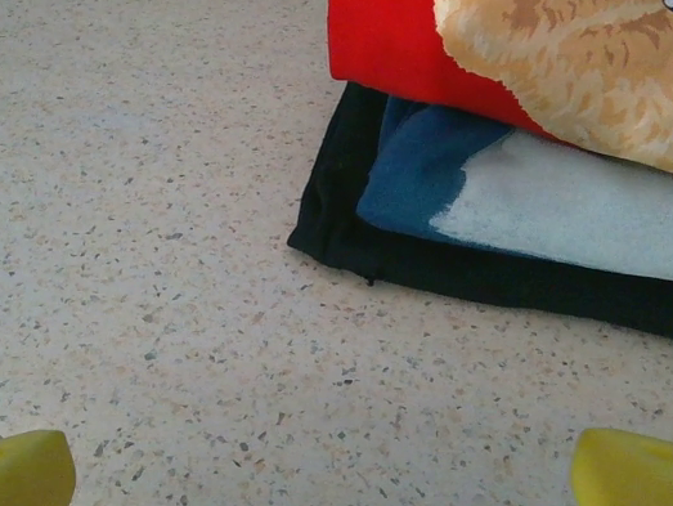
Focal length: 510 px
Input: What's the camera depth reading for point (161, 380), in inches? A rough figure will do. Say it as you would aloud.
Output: Seven inches.
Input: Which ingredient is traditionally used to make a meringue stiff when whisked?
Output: Egg whites.
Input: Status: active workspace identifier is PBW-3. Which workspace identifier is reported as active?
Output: The active workspace identifier is PBW-3.
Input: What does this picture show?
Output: The picture shows a stack of folded, colourful fabric on a speckled surface, viewed from between two yellow gripper fingers.
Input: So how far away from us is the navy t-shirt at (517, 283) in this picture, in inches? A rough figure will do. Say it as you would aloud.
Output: Eight inches.
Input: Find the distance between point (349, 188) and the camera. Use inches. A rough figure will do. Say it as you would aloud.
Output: Nine inches.
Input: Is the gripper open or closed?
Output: The gripper is open.
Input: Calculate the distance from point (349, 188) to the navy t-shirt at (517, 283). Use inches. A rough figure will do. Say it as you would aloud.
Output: Three inches.
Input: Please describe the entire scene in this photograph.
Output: A stack of folded fabric items lies at the upper right of a pale, speckled surface. The top item is red with a tan, furry-looking print, the one beneath it is blue with a whitish area, and the lowest is black. Two yellow gripper fingertips are visible at the lower left and lower right edges.
